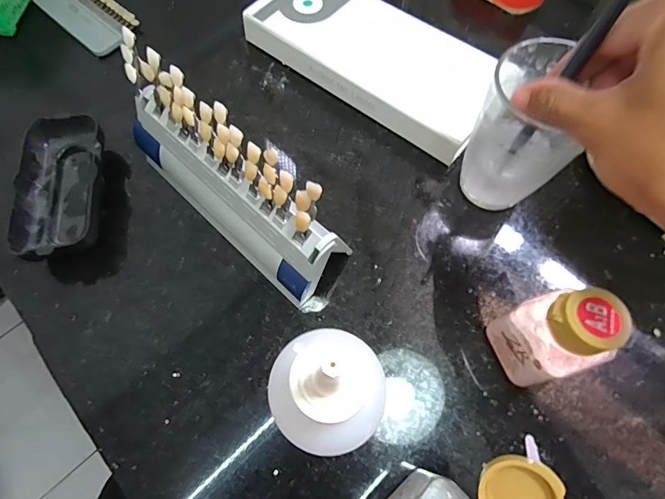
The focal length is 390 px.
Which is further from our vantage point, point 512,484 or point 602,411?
point 602,411

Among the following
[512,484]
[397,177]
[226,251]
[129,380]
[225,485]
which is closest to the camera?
[512,484]

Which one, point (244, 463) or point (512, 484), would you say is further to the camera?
point (244, 463)

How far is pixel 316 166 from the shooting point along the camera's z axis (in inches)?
11.80

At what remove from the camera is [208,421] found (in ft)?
0.737

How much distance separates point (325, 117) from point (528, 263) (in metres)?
0.190

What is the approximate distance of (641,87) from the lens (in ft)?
0.492

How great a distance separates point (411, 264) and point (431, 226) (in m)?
0.033

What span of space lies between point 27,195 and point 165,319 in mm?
134

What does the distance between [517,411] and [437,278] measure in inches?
3.53

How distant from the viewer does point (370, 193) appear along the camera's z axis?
0.964ft

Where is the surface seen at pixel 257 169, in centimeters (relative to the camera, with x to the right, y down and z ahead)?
(-4.1, -4.4, 21.2)

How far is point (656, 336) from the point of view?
25.5 cm

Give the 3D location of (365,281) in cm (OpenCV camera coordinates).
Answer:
(2.1, 2.1, 26.4)

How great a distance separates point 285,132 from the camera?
1.036 ft

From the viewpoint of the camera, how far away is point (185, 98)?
0.220 meters

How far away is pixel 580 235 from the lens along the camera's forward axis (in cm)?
28.8

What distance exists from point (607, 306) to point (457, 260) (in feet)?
0.317

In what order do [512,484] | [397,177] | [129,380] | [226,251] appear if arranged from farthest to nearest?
[397,177] → [226,251] → [129,380] → [512,484]

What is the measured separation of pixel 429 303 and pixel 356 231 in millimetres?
70

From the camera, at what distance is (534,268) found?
0.888ft

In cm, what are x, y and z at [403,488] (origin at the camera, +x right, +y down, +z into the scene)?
(3.6, 12.4, 20.4)
